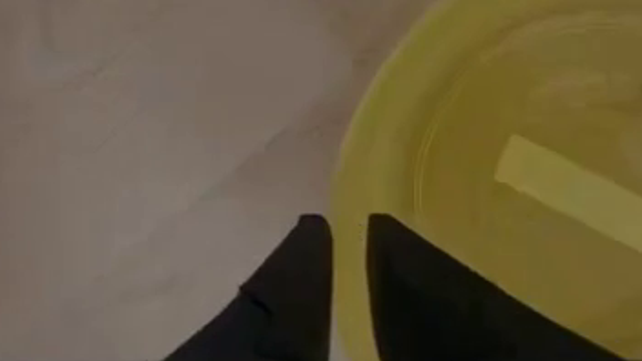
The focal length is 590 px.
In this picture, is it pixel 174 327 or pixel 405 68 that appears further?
pixel 174 327

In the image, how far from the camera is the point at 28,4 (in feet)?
0.488

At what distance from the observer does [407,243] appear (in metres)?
0.091

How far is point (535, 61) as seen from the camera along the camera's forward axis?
143mm

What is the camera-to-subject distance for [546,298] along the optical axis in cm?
15.3

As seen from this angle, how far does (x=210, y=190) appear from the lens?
158 millimetres

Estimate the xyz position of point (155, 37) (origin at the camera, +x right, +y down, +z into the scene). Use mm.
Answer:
(-43, -37, 149)

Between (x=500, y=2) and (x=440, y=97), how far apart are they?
2.7cm

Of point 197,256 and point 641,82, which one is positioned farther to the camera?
point 197,256

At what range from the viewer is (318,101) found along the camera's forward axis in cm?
15.1

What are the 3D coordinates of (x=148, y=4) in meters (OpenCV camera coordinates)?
(-0.044, -0.045, 0.147)

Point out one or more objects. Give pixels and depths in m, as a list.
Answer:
- yellow bowl (586,150): 0.147 m

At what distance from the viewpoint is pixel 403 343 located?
82 mm

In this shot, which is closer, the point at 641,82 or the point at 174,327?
the point at 641,82

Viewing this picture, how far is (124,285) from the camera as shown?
0.548ft

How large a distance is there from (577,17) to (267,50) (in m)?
0.076

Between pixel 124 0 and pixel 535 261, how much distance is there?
0.124m

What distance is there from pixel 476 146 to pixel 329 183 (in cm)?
3.8
